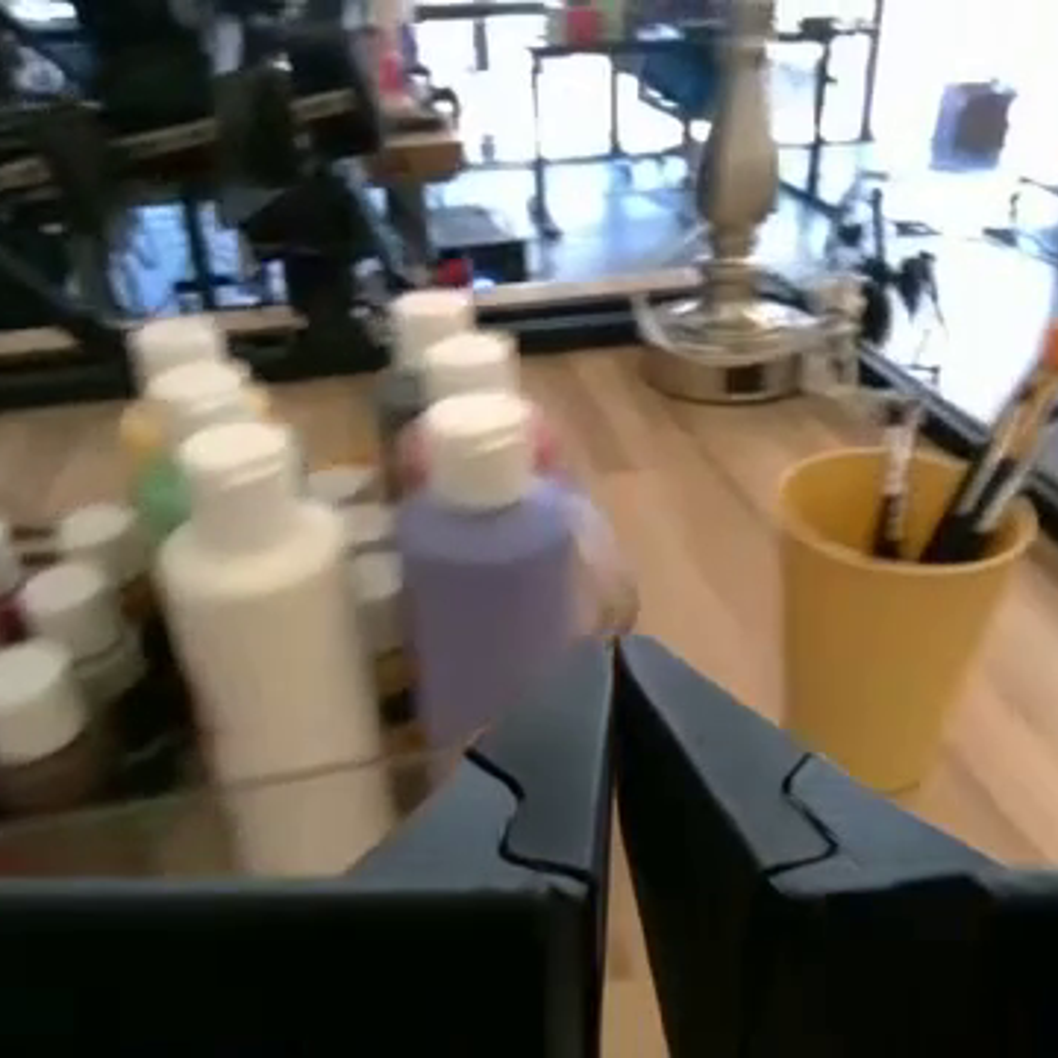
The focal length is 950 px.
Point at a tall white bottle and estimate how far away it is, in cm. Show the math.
Pixel: (254, 559)
Opposite edges: (185, 667), (358, 632)
Size in pixels = √((358 − 185)² + (667 − 632)²) = 177 px
True size ≈ 4.4 cm
Depth = focal length × true size / size in pixels = 950 × 4.4 / 177 = 23.6 cm
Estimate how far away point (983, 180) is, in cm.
450.5
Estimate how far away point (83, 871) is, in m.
0.255
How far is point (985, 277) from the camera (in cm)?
352.1
